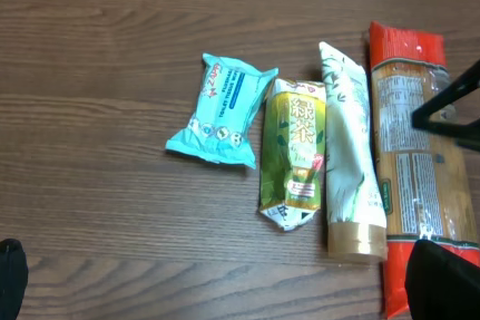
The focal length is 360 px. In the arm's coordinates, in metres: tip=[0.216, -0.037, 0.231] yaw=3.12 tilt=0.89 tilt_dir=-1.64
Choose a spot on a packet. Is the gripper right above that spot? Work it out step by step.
Packet: at (213, 138)
Spot straight below the gripper: (190, 286)
Gap right in the image ~ 0.016 m
Gap up in the image ~ 0.128 m
Image right, in the arm's axes = (cos(yaw), sin(yaw)) = (cos(3.12), sin(3.12)) = (-1.000, 0.022)
Image up, in the arm's axes = (-sin(yaw), cos(yaw)) = (-0.022, -1.000)
Move = gap right * image right + gap up * image up = 0.016 * (-1.000, 0.022) + 0.128 * (-0.022, -1.000) = (-0.019, -0.128) m
New position = tip + move = (0.216, -0.037) + (-0.019, -0.128) = (0.197, -0.165) m
Distance to move = sqrt((-0.019)**2 + (-0.128)**2) = 0.129 m
Lined up (within 0.02 m)? 0.129 >= 0.02, so no
